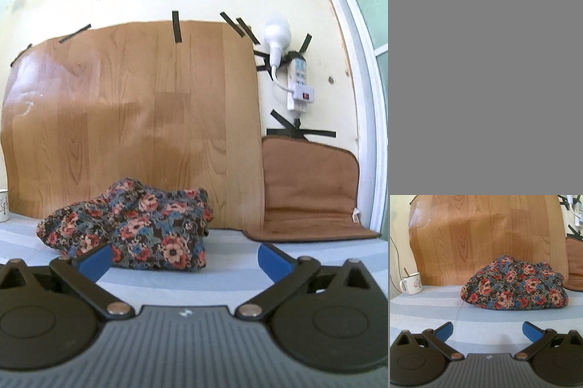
Report the depth value at the wooden board located at <130, 119>.
(a) 56.8 centimetres
(b) 32.8 centimetres
=> a
What is the distance between the camera and the power strip located at <298, 83>?
(a) 180.5 centimetres
(b) 55.1 centimetres
(c) 326.6 centimetres
(d) 99.7 centimetres
=> b
I'd like the distance from the camera to the brown cushion located at <309, 191>.
(a) 104.9 centimetres
(b) 57.7 centimetres
(c) 31.7 centimetres
=> b
between pixel <133, 219> and pixel <354, 91> which is further from camera
(a) pixel <133, 219>
(b) pixel <354, 91>
=> b
What's the camera's distance to pixel <213, 34>?
(a) 35.3 centimetres
(b) 84.3 centimetres
(c) 54.5 centimetres
=> c
In terms of depth, which comes first from the camera: pixel <126, 180> or pixel <231, 222>?
(a) pixel <126, 180>
(b) pixel <231, 222>
=> a
What depth would a depth sensor at the camera report for pixel <211, 71>?
(a) 55.6 centimetres
(b) 233.2 centimetres
(c) 113.8 centimetres
(d) 27.1 centimetres
=> a
